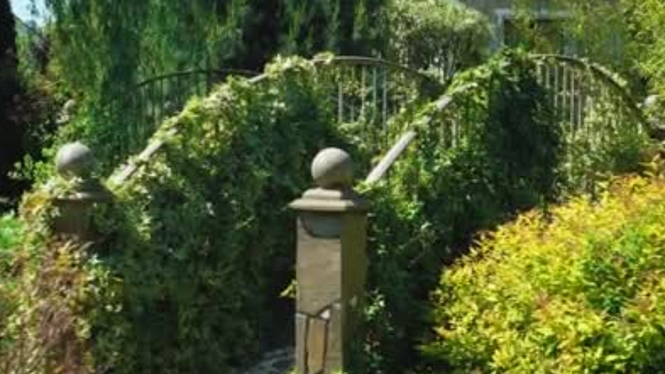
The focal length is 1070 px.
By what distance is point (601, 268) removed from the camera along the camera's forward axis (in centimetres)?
412

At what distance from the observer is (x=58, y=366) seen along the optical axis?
3704 millimetres

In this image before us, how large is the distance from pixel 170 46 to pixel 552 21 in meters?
6.26

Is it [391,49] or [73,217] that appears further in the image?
[391,49]

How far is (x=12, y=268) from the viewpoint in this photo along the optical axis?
12.6 feet

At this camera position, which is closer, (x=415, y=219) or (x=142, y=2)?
(x=415, y=219)

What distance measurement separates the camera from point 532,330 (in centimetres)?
408

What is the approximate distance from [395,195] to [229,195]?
0.94 metres

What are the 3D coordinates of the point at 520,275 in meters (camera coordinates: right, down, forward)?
(0.76, 0.36, 4.33)

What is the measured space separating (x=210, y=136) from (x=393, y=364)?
167 centimetres

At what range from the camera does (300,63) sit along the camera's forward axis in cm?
620

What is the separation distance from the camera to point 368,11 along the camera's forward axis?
10697 mm

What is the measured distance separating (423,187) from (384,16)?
19.5 ft

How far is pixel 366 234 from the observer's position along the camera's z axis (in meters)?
4.73

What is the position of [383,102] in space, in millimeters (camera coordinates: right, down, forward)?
(325, -541, 6870)

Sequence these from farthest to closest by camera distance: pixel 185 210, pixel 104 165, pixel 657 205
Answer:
pixel 104 165 > pixel 185 210 > pixel 657 205

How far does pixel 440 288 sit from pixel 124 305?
1465mm

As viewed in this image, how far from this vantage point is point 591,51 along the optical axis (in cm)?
1156

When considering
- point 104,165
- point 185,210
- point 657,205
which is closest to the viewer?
point 657,205

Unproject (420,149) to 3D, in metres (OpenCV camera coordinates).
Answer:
(0.45, -0.19, 5.44)

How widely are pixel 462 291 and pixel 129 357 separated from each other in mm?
1601

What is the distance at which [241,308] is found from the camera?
18.6 feet

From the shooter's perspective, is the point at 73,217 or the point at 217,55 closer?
the point at 73,217
